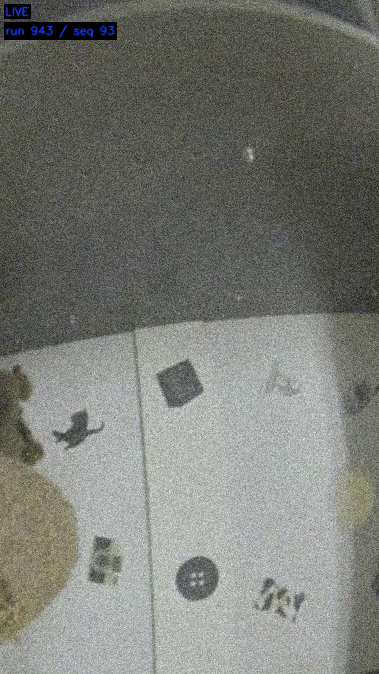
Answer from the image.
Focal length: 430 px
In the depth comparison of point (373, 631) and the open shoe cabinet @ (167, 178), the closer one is the open shoe cabinet @ (167, 178).
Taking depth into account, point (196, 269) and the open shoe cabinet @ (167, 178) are 10.0 centimeters apart.
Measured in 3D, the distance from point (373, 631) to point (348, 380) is 23.9 centimeters.
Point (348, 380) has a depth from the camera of 39.7 centimeters.
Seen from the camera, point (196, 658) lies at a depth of 29.5 centimeters.
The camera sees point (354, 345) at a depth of 41.1 centimeters.
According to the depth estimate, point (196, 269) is 33.0 centimeters from the camera.
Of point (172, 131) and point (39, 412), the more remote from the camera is point (39, 412).
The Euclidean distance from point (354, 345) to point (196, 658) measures 33.9 centimeters.
